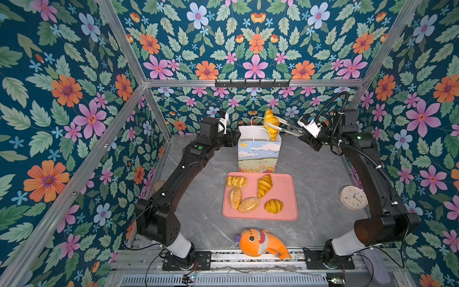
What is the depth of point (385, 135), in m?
0.838
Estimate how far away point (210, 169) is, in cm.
107.3
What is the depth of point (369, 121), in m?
0.940
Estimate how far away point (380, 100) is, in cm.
86.3
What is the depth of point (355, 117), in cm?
54.7
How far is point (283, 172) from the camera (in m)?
1.049
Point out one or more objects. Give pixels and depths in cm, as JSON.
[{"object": "sugared cream fake bun", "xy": [248, 205], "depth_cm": 86.6}, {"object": "upright sugared fake bun", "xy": [235, 193], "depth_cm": 90.2}, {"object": "braided glazed fake bread", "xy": [233, 181], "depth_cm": 96.0}]
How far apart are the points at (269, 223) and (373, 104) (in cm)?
81.8
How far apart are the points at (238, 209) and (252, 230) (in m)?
0.153
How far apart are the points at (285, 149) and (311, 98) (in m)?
0.348
